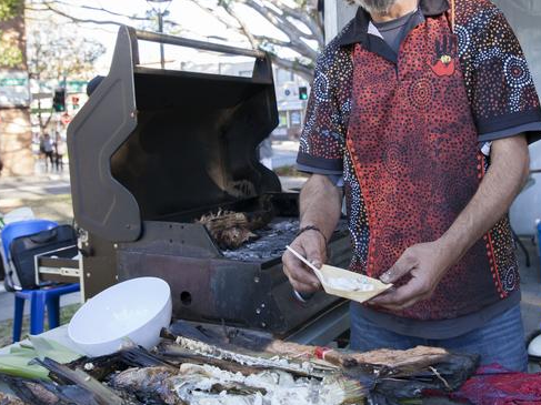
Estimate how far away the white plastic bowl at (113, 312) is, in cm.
205.5
